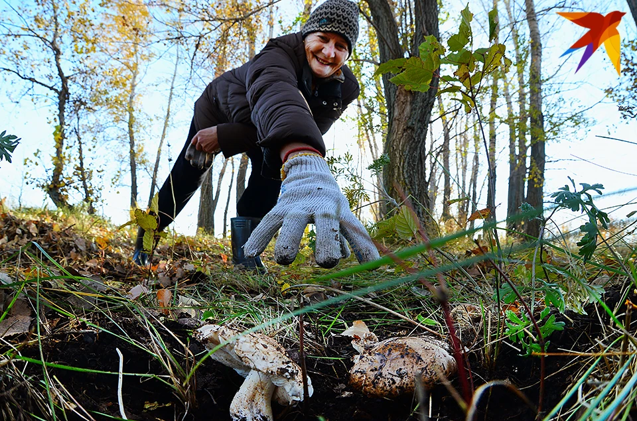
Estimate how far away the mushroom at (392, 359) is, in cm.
95.6
